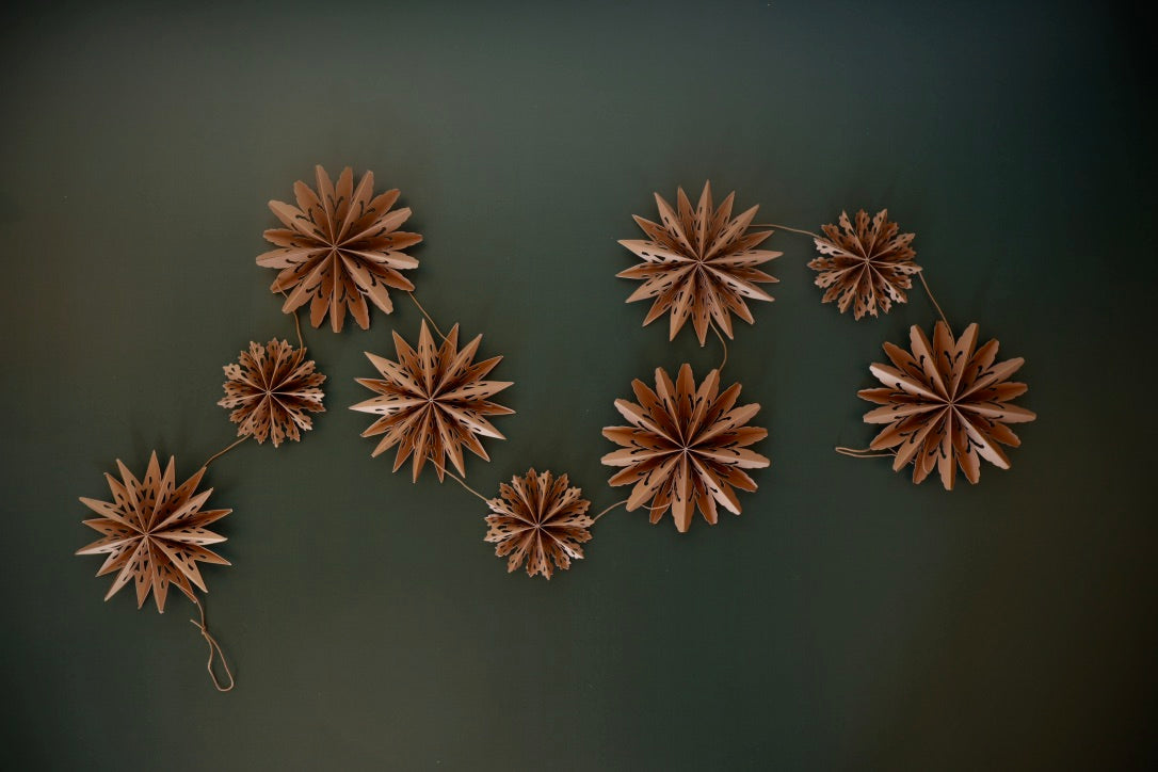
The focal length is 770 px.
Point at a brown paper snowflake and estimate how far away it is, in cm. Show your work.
Position in the image: (946, 405)
Edges: (861, 391), (1032, 419)
Apparent size = √((1032 − 861)² + (419 − 391)²) = 173 px
Actual size ≈ 14.9 cm
Distance = focal length × actual size / apparent size = 770 × 14.9 / 173 = 66.3 cm
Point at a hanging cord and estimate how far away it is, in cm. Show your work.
Position in the image: (212, 650)
Edges: (194, 596), (226, 691)
Apparent size = √((226 − 194)² + (691 − 596)²) = 100 px
Actual size ≈ 8.8 cm
Distance = focal length × actual size / apparent size = 770 × 8.8 / 100 = 67.8 cm
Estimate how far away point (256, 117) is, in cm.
67.6
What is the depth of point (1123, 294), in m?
0.683
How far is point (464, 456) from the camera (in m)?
0.675
